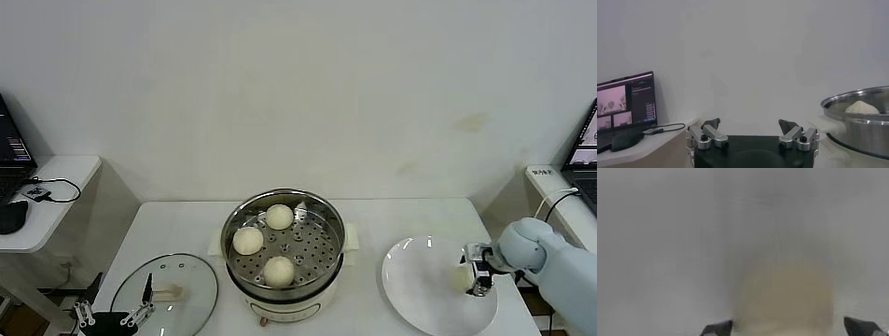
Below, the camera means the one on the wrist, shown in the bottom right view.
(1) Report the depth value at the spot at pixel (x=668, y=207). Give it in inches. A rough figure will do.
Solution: around 9 inches
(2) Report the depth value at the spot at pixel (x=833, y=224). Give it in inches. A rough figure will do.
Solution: around 10 inches
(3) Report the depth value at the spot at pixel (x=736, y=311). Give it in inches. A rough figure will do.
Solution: around 10 inches
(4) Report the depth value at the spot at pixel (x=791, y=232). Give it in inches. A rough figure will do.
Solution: around 10 inches
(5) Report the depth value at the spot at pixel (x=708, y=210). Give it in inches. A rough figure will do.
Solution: around 9 inches
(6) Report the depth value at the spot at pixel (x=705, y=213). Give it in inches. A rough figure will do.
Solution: around 9 inches
